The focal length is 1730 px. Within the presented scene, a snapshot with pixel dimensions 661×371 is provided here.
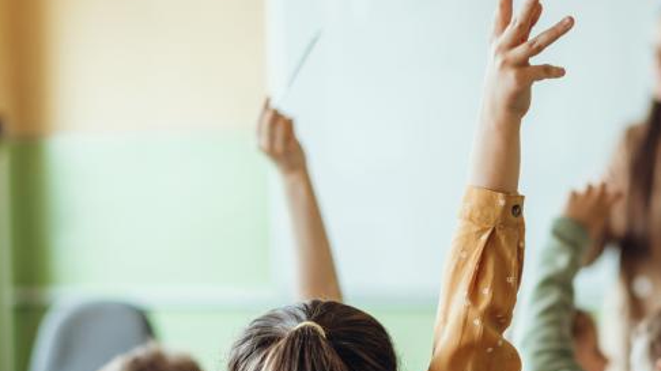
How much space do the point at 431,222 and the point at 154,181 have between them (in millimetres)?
990

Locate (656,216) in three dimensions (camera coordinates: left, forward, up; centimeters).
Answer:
(-79, 419, -8)

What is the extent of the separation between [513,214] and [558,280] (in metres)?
0.77

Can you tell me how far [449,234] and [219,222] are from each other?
80 centimetres

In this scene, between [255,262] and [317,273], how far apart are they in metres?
3.19

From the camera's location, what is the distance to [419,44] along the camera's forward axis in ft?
17.5

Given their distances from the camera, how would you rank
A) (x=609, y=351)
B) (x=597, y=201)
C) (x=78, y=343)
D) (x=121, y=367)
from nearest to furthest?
(x=597, y=201)
(x=121, y=367)
(x=609, y=351)
(x=78, y=343)

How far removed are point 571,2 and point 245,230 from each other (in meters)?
1.31

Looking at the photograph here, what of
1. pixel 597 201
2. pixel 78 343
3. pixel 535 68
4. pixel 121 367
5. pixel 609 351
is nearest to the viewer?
pixel 535 68

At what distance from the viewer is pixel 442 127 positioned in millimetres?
5296

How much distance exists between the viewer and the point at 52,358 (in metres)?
5.09

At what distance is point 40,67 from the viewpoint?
5.90 m

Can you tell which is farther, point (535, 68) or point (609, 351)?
point (609, 351)

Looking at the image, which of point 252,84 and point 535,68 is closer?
point 535,68

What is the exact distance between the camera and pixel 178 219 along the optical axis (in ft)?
18.7

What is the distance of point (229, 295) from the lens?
18.4 feet

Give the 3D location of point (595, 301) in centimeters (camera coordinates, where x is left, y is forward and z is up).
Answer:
(-79, 514, -35)

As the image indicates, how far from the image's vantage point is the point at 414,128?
5.33m

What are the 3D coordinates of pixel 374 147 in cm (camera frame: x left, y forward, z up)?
(-14, 538, 12)

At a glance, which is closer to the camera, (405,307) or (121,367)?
(121,367)

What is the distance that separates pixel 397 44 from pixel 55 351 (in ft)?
4.58

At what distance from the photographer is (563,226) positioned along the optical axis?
7.86 ft

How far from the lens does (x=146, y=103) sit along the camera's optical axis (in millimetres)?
5735
